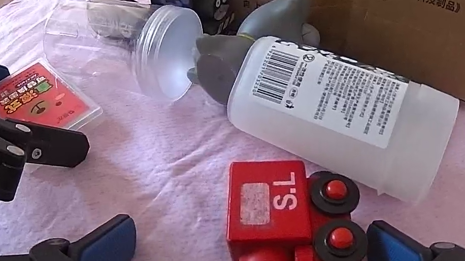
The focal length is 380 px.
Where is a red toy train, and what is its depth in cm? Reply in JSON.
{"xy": [290, 234], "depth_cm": 12.3}
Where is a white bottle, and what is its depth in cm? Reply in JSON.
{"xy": [340, 116], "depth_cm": 13.0}
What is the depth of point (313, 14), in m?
0.220
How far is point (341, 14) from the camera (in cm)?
21.1
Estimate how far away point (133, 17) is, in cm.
18.8
